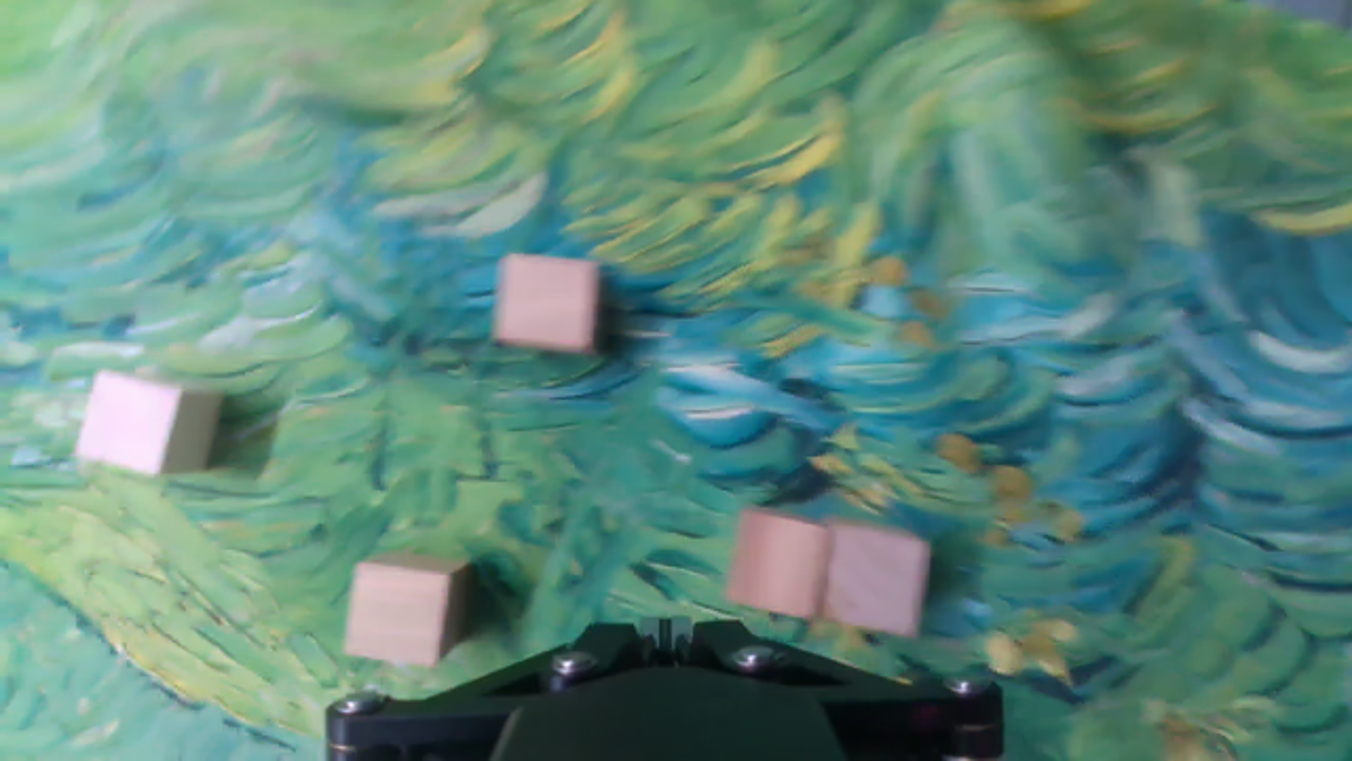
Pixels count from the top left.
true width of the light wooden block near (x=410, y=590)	3.8cm
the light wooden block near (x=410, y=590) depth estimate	31.1cm
